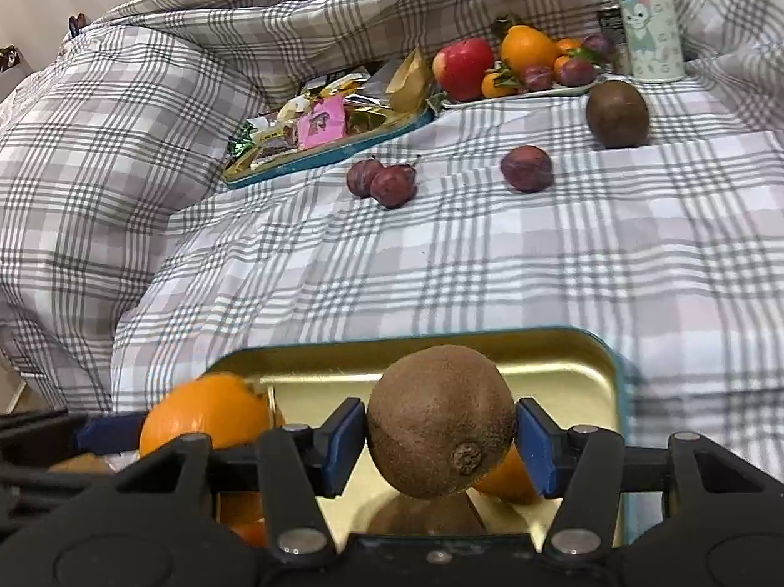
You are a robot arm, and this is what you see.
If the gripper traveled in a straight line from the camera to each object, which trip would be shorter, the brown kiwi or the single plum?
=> The brown kiwi
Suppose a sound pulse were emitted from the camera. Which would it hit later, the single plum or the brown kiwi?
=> The single plum
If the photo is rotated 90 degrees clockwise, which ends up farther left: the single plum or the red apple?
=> The single plum
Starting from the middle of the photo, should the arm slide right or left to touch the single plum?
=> Right
